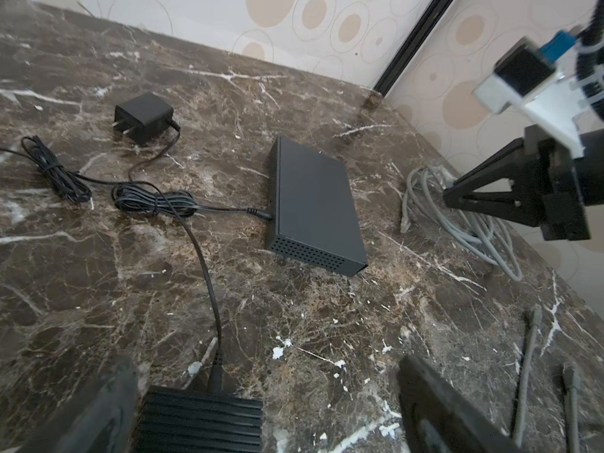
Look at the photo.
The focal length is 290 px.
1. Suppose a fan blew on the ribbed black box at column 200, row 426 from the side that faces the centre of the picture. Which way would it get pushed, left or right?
left
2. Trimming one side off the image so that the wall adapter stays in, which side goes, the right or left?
right
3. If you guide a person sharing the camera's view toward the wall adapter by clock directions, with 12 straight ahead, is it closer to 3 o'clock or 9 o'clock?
9 o'clock
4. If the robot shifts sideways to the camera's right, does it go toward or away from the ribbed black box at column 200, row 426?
away from
